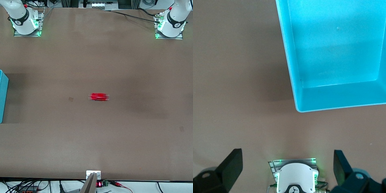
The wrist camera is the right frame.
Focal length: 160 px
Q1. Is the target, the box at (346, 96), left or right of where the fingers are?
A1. Should be right.

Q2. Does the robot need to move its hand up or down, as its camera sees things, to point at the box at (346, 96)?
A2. Direction: up.

